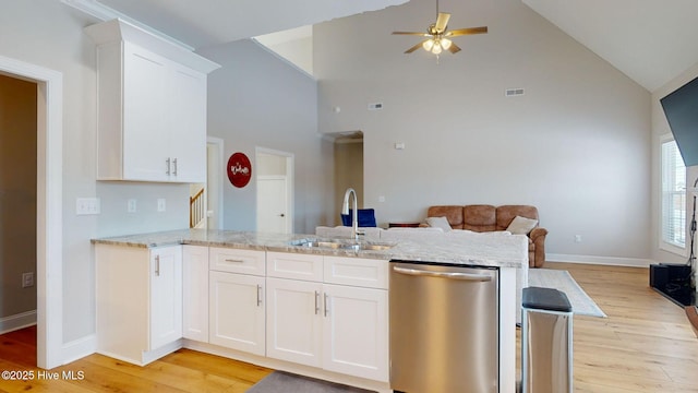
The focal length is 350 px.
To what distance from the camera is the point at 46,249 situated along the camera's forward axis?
8.03 ft

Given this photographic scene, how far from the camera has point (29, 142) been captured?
3.33 meters

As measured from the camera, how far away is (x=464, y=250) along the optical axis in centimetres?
214

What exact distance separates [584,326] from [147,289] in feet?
12.2

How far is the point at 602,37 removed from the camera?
5.39 meters

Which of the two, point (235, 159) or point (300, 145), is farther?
point (300, 145)

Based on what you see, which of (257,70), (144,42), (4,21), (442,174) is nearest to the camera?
(4,21)

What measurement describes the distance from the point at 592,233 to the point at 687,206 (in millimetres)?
1629

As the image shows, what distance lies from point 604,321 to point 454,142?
4.40m

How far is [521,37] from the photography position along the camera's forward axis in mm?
6566

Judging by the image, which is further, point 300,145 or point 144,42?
point 300,145

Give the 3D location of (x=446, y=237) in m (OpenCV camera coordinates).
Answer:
(1.00, 0.42, 3.61)

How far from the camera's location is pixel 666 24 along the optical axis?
159 inches

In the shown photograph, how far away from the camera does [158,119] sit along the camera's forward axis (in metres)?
2.90

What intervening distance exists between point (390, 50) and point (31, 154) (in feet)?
20.8

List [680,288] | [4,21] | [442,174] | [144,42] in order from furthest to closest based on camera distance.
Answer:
[442,174], [680,288], [144,42], [4,21]

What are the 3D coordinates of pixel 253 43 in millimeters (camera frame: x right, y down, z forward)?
(-1567, -2517, 5793)

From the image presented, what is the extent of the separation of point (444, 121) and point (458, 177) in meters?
1.17

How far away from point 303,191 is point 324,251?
547cm

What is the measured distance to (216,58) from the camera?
4984mm

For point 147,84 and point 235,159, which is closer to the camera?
point 147,84

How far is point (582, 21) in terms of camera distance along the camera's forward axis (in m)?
5.40

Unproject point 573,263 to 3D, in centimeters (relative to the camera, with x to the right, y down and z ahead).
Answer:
(393, 118, 619)
